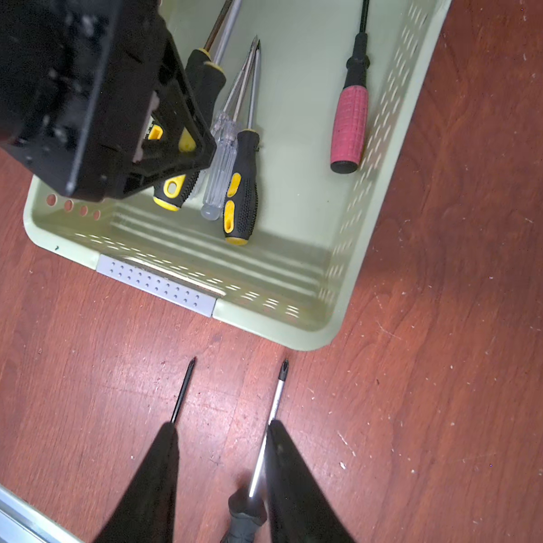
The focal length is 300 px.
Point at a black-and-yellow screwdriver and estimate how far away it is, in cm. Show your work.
Pixel: (240, 204)
Edge pixels: (236, 244), (260, 48)
Apparent size = √((260 - 236)² + (244 - 48)²) = 197 px
Physical size ≈ 15.5 cm
Distance from the camera = focal length × physical size / apparent size = 300 × 15.5 / 197 = 23.6 cm
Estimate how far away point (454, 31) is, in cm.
22.1
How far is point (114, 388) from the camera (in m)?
0.27
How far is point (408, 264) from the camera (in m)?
0.22
